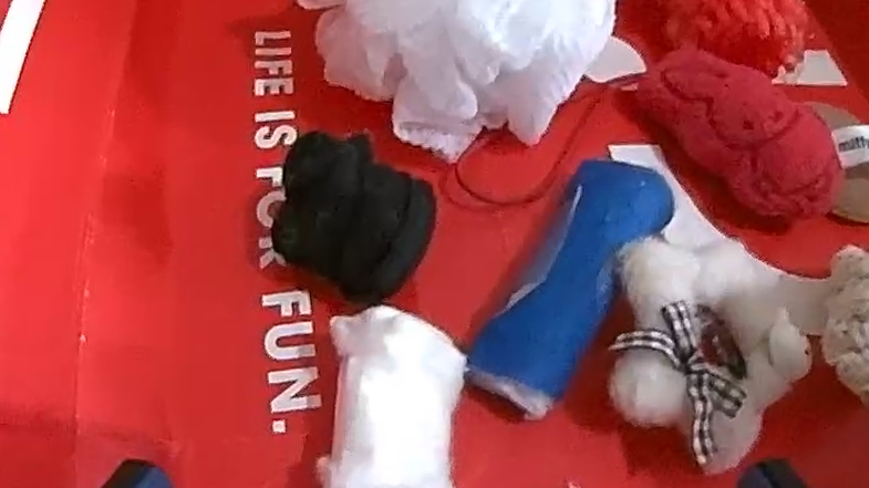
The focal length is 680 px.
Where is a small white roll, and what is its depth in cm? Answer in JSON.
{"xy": [391, 417], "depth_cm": 14.1}
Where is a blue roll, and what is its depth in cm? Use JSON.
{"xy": [572, 279], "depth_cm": 16.6}
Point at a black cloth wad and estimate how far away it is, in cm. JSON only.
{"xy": [351, 213], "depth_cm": 15.7}
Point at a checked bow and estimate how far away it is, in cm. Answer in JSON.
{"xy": [695, 344], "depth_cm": 15.5}
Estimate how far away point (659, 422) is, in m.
0.151
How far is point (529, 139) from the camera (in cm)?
20.1
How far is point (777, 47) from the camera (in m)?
0.216
